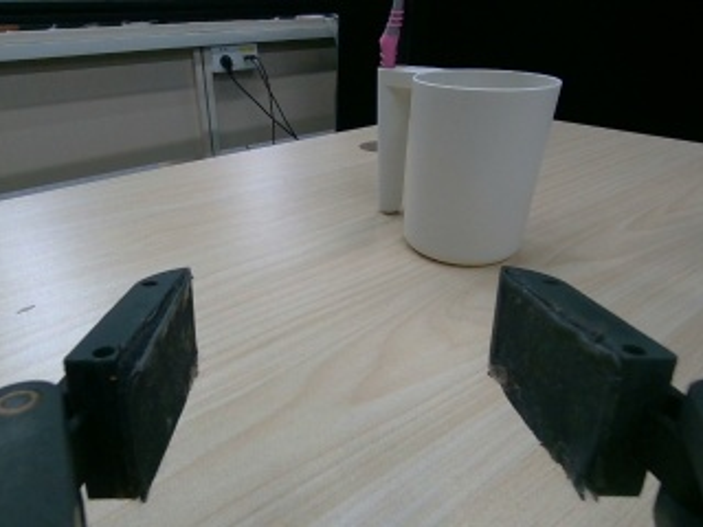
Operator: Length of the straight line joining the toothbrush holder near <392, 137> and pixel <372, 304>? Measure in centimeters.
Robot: 12.8 cm
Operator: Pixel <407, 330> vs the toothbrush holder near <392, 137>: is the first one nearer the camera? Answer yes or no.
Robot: yes
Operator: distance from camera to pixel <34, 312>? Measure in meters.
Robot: 0.229 m
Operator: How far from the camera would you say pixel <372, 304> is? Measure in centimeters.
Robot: 24.6 cm
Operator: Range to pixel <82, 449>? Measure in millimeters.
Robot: 65 mm
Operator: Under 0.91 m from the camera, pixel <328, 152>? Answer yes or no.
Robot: yes
